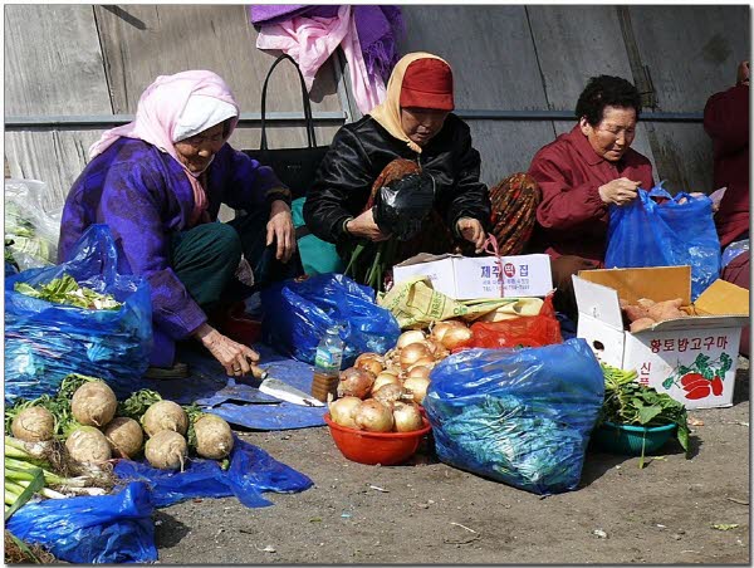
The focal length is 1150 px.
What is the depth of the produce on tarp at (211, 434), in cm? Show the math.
Edges: (213, 414), (213, 459)
True size ≈ 15.4 cm
Apparent size = 459 − 414 = 45 px
Distance from the camera = focal length × true size ÷ apparent size = 1150 × 15.4 ÷ 45 = 393.6 cm
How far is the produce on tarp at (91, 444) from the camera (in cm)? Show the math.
Edges: (65, 444), (109, 444)
True size ≈ 13.8 cm
Apparent size = 109 − 65 = 44 px
Distance from the camera = focal length × true size ÷ apparent size = 1150 × 13.8 ÷ 44 = 360.7 cm
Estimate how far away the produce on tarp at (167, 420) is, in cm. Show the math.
Edges: (141, 418), (188, 418)
True size ≈ 15.6 cm
Apparent size = 188 − 141 = 47 px
Distance from the camera = focal length × true size ÷ apparent size = 1150 × 15.6 ÷ 47 = 381.7 cm
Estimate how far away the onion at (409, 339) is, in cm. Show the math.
Edges: (396, 343), (425, 334)
True size ≈ 12.7 cm
Apparent size = √((425 − 396)² + (343 − 334)²) = 30 px
Distance from the camera = focal length × true size ÷ apparent size = 1150 × 12.7 ÷ 30 = 486.8 cm
